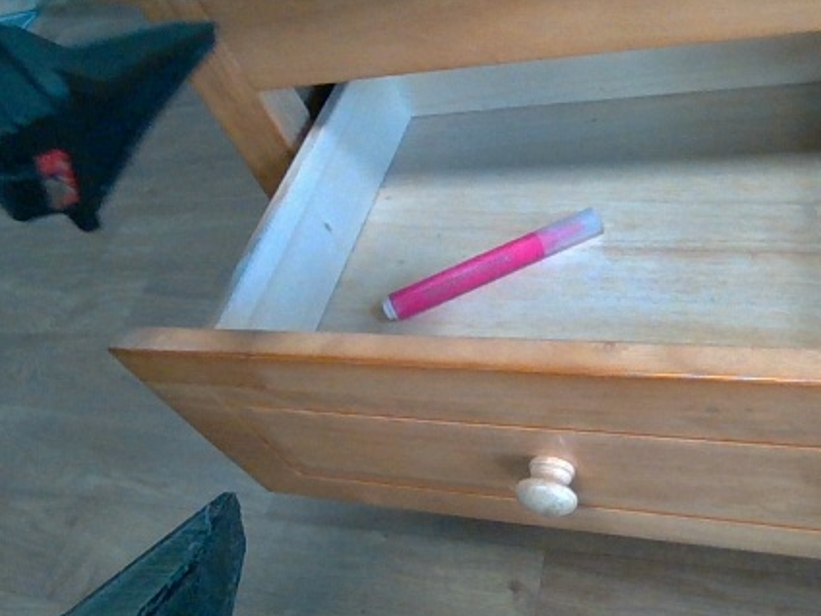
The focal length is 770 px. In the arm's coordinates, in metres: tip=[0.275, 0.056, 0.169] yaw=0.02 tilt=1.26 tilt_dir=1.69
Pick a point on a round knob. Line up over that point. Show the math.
Round knob: pixel (548, 487)
Going straight down, the gripper lands: below the picture
Offset right in the picture: about -0.035 m
Offset up in the picture: about 0.109 m
Picture right, in the arm's axes = (cos(yaw), sin(yaw)) = (cos(0.02), sin(0.02)) = (1.000, 0.020)
Picture up, in the arm's axes = (-sin(yaw), cos(yaw)) = (-0.020, 1.000)
Move = offset right * picture right + offset up * picture up = -0.035 * (1.000, 0.020) + 0.109 * (-0.020, 1.000) = (-0.037, 0.108) m
Goal = tip + move = (0.275, 0.056) + (-0.037, 0.108) = (0.238, 0.164) m
Distance to move = sqrt((-0.037)^2 + 0.108^2) = 0.114 m
Already lined up (within 0.02 m)? 0.114 >= 0.02, so no
